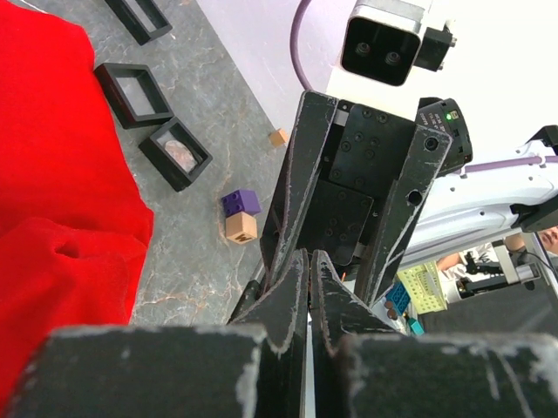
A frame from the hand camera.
### which one is more distant the spot at x=416, y=82 or the purple block at x=241, y=202
Answer in a sentence.
The purple block at x=241, y=202 sits farther back.

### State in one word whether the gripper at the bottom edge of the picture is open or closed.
closed

### If I drew a straight line from the spot at x=196, y=209 to the purple block at x=241, y=202, how long would it be? Tell me briefly.
Roughly 2.5 inches in a straight line.

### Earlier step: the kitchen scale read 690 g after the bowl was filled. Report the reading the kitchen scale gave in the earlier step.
The kitchen scale read 690 g.

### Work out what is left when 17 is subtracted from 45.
Subtracting 17 from 45 leaves 28.

### Camera distance of the spot at x=61, y=119? Answer in a sentence.
It's 14.4 inches away.

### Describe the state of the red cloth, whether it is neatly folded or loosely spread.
loosely spread and rumpled

### How far from the camera would you say the spot at x=196, y=209 is? Tell me briefly.
Close to 18.8 inches.

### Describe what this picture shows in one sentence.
A robot's black gripper is held over a grey marbled tabletop with a red cloth, small black frames and a few small blocks, with another robot arm nearby.

